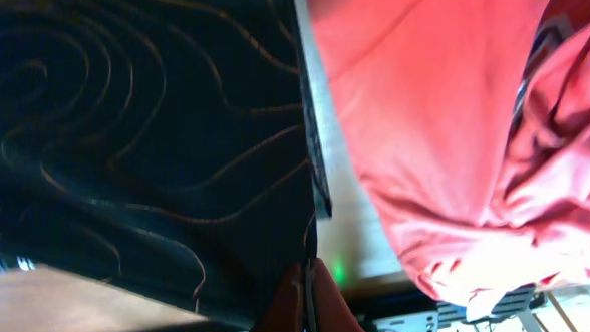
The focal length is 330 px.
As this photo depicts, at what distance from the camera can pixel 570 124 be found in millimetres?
165

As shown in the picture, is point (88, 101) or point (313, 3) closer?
point (313, 3)

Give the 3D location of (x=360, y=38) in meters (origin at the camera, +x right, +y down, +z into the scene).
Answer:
(0.033, -0.063, 0.161)

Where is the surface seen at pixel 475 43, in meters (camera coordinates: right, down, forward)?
(0.087, -0.059, 0.154)

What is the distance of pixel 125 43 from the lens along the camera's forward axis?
16.5cm

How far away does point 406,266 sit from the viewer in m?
0.276

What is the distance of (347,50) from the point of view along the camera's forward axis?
0.165 meters

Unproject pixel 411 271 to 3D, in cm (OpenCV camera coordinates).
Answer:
(10.0, 9.0, 27.6)

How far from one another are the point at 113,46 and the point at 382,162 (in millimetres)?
167

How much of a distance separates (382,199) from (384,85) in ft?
0.299

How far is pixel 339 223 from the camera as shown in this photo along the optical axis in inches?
11.16

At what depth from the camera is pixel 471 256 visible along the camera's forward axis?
0.779 ft

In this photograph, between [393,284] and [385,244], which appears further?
[393,284]

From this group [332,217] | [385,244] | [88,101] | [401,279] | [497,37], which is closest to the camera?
[497,37]

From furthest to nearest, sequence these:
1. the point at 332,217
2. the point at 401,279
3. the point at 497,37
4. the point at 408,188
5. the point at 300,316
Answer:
the point at 401,279, the point at 332,217, the point at 408,188, the point at 497,37, the point at 300,316

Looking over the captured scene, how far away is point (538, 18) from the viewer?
0.449ft

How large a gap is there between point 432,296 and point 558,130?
0.623 feet

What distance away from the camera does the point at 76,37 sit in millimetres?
166

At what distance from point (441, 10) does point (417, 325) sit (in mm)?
325

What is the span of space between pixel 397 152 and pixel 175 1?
0.148 metres

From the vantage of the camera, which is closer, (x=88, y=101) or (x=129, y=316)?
(x=88, y=101)

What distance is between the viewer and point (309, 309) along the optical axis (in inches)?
2.66

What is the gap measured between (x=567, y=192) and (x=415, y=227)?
0.094 metres
